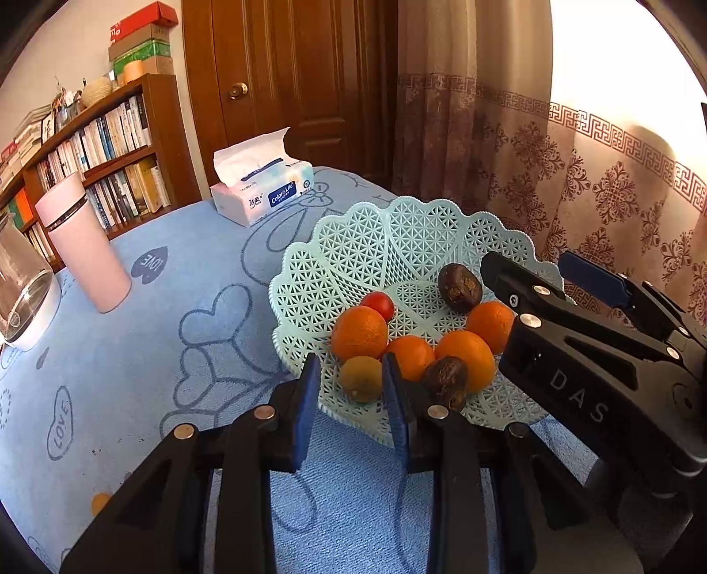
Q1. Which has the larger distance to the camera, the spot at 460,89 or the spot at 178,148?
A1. The spot at 178,148

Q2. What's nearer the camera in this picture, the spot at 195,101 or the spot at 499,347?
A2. The spot at 499,347

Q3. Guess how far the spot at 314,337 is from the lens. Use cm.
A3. 17.9 cm

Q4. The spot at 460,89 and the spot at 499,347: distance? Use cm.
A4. 70.3 cm

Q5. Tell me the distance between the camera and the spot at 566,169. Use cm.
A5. 42.5 cm

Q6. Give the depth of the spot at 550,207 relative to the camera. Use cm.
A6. 50.5 cm

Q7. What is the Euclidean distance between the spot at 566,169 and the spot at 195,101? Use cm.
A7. 122.6 cm

